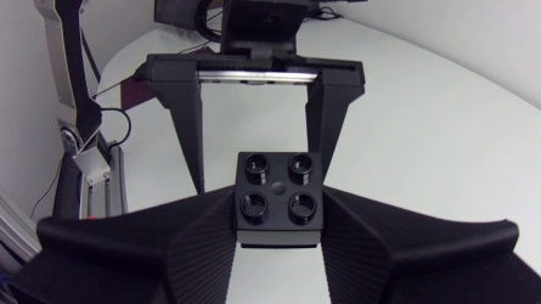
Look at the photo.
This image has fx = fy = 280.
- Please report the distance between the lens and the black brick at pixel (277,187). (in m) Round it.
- It's about 0.10 m away.
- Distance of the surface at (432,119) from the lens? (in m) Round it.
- Somewhere near 0.48 m.
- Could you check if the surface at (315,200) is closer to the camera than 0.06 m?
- No
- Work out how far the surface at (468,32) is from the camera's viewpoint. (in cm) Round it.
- The depth is 54 cm.
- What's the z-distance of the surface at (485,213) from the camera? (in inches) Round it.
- Estimated at 12 in.
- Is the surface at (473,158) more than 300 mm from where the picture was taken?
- Yes
